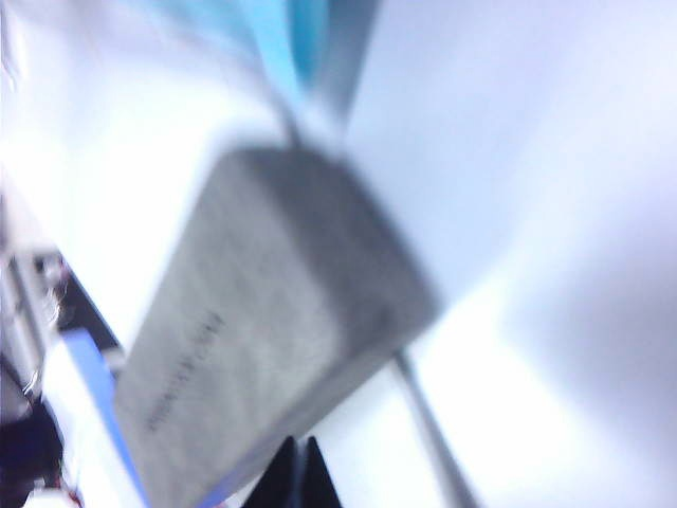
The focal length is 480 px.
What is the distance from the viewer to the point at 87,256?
0.317 m

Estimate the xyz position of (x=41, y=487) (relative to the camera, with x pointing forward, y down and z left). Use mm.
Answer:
(370, 181, 233)

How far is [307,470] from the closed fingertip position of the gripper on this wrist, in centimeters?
1.1

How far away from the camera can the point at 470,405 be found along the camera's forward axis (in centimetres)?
12.5

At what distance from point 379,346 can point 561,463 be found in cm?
4.9

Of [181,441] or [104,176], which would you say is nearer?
[181,441]

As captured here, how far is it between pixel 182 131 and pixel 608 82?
0.545 feet

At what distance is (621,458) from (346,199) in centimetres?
8.7

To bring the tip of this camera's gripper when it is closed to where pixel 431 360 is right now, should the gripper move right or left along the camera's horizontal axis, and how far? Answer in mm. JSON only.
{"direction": "right", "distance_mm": 32}

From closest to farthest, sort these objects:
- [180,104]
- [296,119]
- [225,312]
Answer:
[225,312] → [296,119] → [180,104]

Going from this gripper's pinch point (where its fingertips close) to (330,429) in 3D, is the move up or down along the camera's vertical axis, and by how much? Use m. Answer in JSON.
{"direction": "down", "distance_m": 0.023}

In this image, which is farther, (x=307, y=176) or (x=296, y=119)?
(x=296, y=119)

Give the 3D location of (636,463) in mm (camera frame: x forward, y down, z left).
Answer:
(100, 44, -60)

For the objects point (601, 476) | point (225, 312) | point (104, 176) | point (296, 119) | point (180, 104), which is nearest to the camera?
point (601, 476)

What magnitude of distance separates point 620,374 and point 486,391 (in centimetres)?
3.2

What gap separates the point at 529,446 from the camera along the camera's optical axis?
116 mm

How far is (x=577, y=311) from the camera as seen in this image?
0.103 metres

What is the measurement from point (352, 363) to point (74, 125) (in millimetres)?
274

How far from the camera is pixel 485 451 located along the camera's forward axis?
12.4 cm

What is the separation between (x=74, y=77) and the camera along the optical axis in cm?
28.7

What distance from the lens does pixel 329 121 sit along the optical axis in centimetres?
14.3

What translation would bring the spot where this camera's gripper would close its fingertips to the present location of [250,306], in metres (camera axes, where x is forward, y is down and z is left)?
(0.022, -0.024, 0.014)

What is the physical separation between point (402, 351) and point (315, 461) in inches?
2.22

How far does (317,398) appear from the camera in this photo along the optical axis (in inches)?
4.82

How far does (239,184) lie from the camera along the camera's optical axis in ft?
0.377

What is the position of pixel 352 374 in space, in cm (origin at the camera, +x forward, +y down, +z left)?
(12.2, 3.1, -0.2)

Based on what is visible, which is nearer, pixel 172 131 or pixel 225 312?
pixel 225 312
